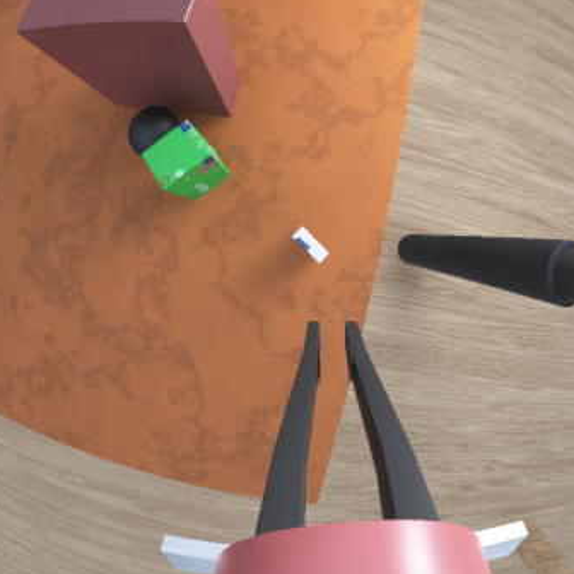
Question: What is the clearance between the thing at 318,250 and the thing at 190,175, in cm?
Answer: 9.2 cm.

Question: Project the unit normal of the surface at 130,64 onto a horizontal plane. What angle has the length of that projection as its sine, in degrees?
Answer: 90°.

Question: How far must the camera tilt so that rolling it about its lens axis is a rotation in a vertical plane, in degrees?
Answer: 81°.

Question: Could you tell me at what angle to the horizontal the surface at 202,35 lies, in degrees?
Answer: 90°.

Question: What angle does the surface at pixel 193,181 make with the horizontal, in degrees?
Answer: 90°.

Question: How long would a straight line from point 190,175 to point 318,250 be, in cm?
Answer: 13.1 cm.

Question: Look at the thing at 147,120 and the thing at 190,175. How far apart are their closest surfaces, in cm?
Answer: 1.7 cm.

